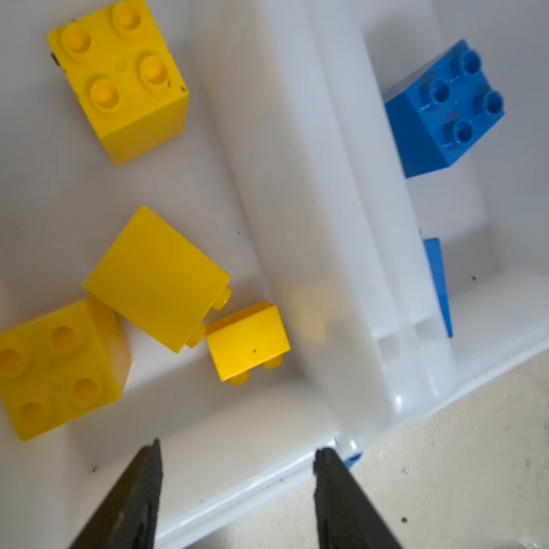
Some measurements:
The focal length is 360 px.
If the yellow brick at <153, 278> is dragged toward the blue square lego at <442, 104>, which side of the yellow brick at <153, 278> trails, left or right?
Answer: Left
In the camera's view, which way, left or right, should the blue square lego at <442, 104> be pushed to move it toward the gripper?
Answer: Left
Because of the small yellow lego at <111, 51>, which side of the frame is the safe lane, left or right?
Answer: Right
